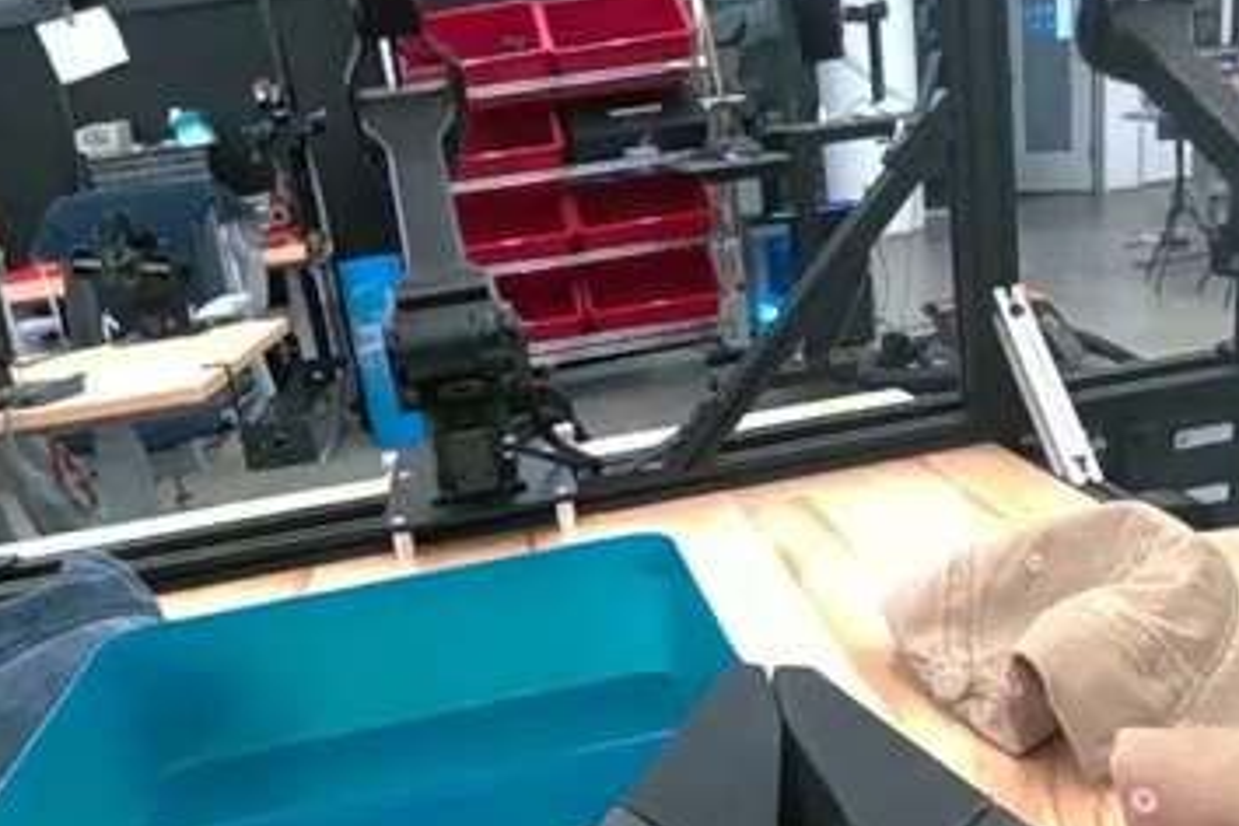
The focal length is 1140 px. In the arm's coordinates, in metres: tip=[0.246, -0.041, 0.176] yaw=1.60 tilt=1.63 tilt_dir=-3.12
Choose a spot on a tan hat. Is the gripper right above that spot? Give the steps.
Tan hat: pixel (1100, 624)
Going straight down, the gripper lands: below the image
Error right in the image ≈ 0.130 m
Error up in the image ≈ 0.274 m
Image right, in the arm's axes = (cos(yaw), sin(yaw)) = (cos(1.60), sin(1.60)) = (-0.029, 1.000)
Image up, in the arm's axes = (-sin(yaw), cos(yaw)) = (-1.000, -0.029)
Move = error right * image right + error up * image up = 0.130 * (-0.029, 1.000) + 0.274 * (-1.000, -0.029) = (-0.278, 0.122) m
Goal = tip + move = (0.246, -0.041) + (-0.278, 0.122) = (-0.032, 0.081) m
Distance to move = sqrt((-0.278)^2 + 0.122^2) = 0.304 m
Lined up (within 0.02 m)? 0.304 >= 0.02, so no
